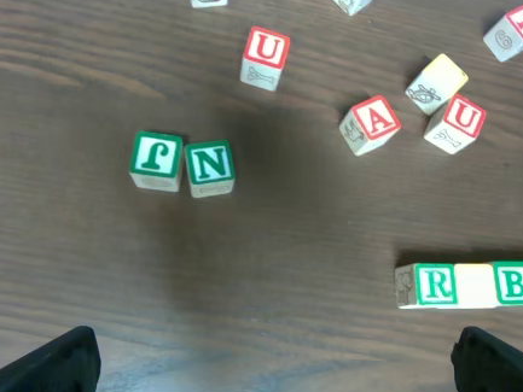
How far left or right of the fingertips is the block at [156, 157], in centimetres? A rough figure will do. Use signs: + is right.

-8

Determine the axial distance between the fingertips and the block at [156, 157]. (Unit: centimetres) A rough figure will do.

17

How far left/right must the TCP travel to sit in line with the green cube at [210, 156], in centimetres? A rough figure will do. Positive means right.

-4

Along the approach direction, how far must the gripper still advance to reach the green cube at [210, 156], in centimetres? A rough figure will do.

18

